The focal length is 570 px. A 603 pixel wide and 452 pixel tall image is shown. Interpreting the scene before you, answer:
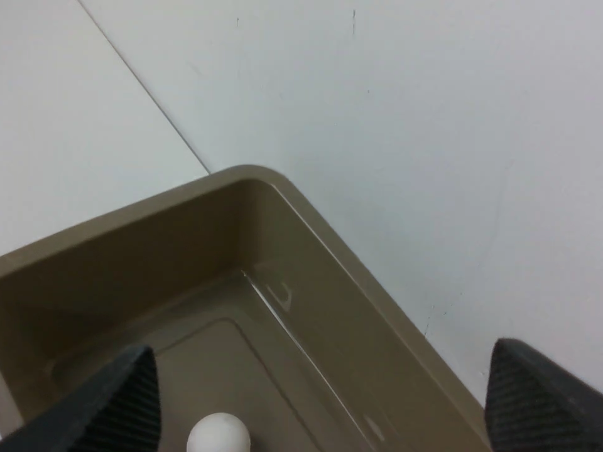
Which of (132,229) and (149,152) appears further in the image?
(149,152)

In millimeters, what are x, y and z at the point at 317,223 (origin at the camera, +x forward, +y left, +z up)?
(399, -11, 2)

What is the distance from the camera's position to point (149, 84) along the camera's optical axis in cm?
58.1

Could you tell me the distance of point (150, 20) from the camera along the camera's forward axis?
52.2cm

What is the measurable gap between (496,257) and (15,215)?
1.226 feet

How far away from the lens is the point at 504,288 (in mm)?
300

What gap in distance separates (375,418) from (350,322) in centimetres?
7.3

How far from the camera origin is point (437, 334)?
360 millimetres

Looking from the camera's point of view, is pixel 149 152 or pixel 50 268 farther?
pixel 149 152

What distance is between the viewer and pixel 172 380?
40.5 centimetres

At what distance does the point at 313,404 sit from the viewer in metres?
0.415

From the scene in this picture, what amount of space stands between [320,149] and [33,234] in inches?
9.62

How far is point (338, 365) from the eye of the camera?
0.413 metres

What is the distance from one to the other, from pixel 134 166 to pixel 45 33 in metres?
0.211

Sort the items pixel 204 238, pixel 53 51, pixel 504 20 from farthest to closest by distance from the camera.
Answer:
1. pixel 53 51
2. pixel 204 238
3. pixel 504 20

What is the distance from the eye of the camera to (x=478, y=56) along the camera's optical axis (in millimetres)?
259

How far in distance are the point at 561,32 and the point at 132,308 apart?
0.332 metres

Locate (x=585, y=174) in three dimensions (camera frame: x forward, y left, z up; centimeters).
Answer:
(23.9, -11.8, 2.2)

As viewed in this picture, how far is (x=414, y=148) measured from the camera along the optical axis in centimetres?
31.4

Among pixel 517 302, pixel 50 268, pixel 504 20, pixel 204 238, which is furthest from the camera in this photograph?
pixel 204 238

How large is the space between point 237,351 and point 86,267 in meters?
0.126

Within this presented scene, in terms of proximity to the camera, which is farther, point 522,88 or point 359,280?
point 359,280

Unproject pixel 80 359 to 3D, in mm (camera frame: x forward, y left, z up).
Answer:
(403, 155, -94)
